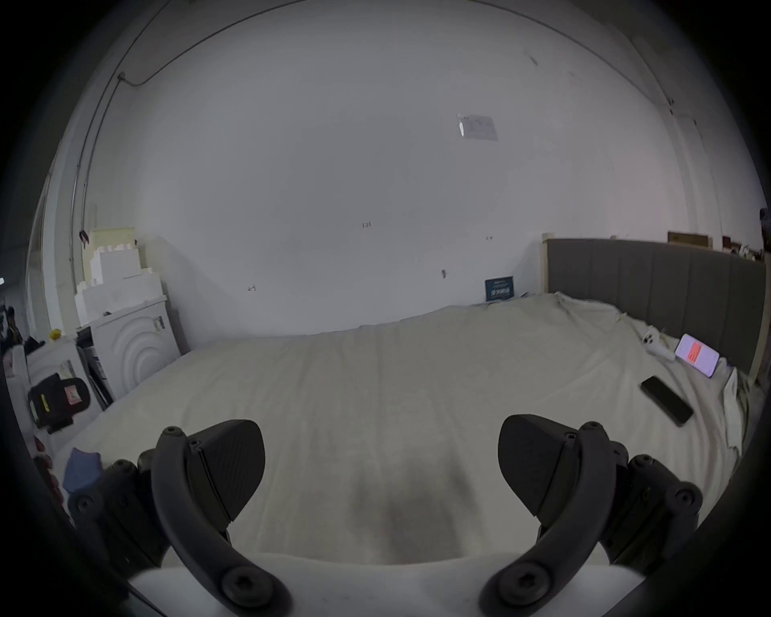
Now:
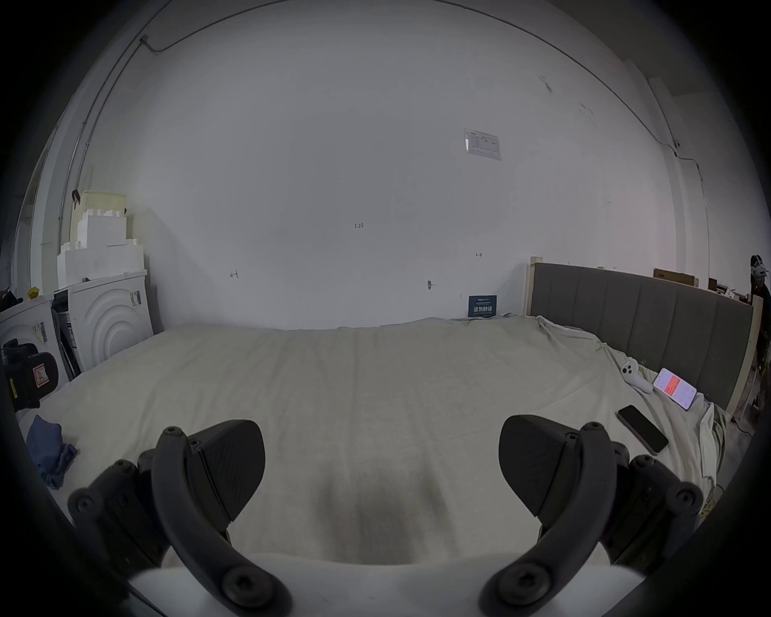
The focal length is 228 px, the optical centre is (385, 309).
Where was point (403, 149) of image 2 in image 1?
[399, 143]
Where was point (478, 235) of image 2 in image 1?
[486, 219]
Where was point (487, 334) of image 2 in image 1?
[506, 317]
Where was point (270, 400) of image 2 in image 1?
[300, 404]
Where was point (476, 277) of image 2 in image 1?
[490, 261]
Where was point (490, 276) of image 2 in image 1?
[504, 258]
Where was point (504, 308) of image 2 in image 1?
[521, 288]
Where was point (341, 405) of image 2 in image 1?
[368, 401]
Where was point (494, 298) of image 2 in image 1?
[510, 279]
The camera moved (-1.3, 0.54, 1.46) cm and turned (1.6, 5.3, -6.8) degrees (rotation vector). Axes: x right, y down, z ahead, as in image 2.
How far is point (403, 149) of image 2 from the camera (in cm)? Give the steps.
Same point in image 1: (399, 143)
Lens distortion: too large to triangulate
Estimated depth ~ 93.9 cm
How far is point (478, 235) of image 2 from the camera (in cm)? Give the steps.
Same point in image 1: (486, 219)
Lens distortion: too large to triangulate
Estimated depth ~ 108.0 cm
